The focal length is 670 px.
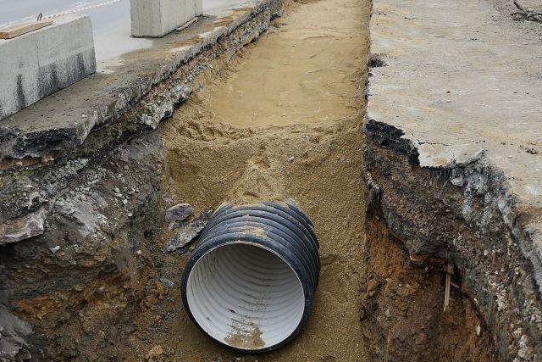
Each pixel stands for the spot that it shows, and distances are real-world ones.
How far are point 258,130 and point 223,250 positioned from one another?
1490mm

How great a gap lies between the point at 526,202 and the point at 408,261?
1.31 m

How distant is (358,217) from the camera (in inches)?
232

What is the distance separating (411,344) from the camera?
4678mm

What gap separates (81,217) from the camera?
4997mm

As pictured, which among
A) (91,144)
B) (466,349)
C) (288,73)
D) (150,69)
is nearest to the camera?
(466,349)

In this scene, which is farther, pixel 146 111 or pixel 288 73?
pixel 288 73

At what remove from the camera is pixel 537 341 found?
2941 mm

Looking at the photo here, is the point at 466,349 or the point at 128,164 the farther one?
the point at 128,164

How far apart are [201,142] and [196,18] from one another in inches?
130

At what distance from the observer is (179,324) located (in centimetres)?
554

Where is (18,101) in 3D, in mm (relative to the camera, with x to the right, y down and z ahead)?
(-1948, -615, 5183)

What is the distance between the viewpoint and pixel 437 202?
14.7ft

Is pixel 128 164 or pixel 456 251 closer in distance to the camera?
pixel 456 251

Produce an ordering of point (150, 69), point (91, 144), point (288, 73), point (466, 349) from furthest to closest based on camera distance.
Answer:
point (288, 73)
point (150, 69)
point (91, 144)
point (466, 349)

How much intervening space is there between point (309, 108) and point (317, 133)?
36.4 inches

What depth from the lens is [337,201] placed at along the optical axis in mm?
6071

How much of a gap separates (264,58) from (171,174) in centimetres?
369

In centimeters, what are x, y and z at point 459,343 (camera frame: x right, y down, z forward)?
(120, 104, 423)

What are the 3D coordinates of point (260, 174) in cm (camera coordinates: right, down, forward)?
(-10, -6, 609)

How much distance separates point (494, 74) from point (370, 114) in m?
2.12

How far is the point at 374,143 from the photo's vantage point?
204 inches

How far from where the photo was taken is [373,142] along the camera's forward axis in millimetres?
5215
